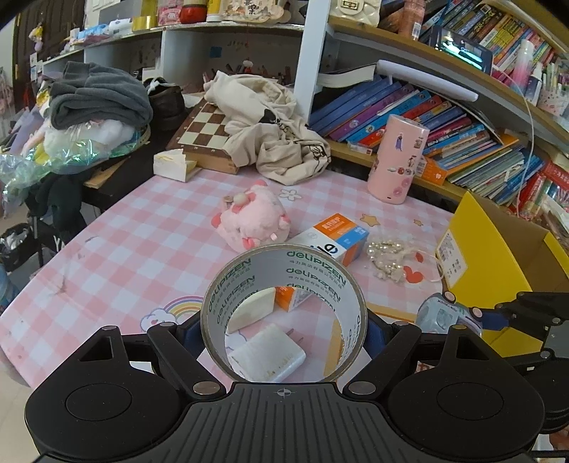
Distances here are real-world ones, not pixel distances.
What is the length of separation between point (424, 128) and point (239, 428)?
0.51 m

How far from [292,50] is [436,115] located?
18.72 inches

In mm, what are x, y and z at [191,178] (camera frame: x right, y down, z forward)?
(-170, -121, 449)

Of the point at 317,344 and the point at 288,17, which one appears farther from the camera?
the point at 288,17

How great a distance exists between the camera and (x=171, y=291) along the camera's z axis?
0.865 ft

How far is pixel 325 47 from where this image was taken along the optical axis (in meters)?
0.61

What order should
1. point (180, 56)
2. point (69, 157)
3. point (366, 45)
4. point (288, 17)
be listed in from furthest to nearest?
1. point (180, 56)
2. point (366, 45)
3. point (288, 17)
4. point (69, 157)

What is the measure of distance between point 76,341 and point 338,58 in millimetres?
860

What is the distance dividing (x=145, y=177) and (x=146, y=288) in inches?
10.23

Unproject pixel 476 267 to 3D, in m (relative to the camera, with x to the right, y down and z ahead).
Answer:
(0.242, 0.027, 0.274)

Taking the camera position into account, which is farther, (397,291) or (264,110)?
(264,110)

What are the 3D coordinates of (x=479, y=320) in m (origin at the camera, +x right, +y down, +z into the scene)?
(0.157, 0.061, 0.167)

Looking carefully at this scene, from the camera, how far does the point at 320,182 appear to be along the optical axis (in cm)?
50.7

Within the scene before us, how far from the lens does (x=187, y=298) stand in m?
0.26

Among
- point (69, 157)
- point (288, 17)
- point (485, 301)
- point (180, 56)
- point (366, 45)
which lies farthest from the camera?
point (180, 56)

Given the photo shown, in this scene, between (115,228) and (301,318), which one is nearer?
(301,318)

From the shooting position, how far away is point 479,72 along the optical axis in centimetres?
34.2

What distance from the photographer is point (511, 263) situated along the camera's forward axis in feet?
0.68

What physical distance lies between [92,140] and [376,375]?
488 mm

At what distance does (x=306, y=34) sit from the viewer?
1.298ft

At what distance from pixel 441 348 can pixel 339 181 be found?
0.48 meters

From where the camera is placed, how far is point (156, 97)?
435mm

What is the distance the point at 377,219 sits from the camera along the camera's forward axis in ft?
1.44
